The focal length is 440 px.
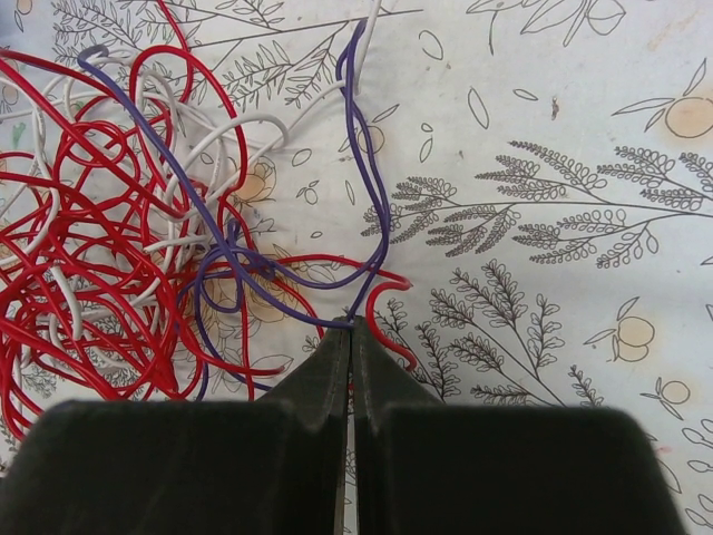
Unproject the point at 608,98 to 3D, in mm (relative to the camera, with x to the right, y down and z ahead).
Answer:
(70, -48, 121)

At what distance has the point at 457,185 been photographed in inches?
5.39

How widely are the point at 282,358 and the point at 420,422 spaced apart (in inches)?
5.40

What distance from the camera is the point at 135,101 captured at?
0.519 feet

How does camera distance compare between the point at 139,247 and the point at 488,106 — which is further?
the point at 139,247

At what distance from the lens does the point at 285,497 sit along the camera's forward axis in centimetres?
3.8

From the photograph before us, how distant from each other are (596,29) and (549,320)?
0.083 m

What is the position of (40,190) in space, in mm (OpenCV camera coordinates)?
(-142, -37, 194)

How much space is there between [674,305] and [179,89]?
0.181 metres

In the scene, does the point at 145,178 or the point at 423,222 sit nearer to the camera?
the point at 423,222

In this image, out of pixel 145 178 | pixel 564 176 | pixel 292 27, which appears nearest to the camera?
pixel 564 176

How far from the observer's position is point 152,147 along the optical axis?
158mm

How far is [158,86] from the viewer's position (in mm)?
163

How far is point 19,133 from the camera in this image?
19.5cm

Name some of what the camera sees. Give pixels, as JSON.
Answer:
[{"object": "purple-blue cable", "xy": [362, 167]}]

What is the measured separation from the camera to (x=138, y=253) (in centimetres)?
15.6

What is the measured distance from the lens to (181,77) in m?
0.164

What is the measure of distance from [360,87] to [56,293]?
12.6cm
